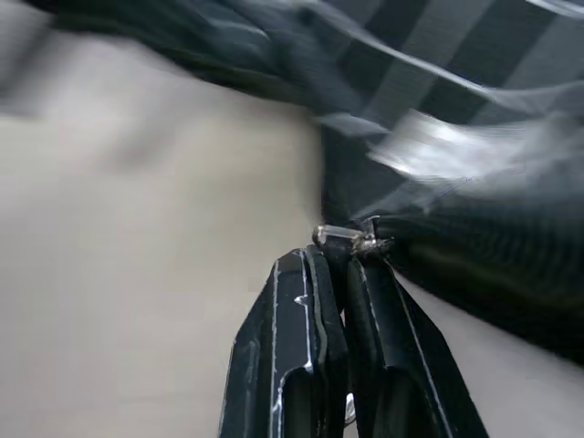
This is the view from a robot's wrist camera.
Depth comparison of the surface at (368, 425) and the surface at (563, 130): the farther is the surface at (563, 130).
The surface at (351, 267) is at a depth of 0.08 metres.
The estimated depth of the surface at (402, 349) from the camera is 0.06 metres.
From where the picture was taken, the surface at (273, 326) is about 0.06 metres away.
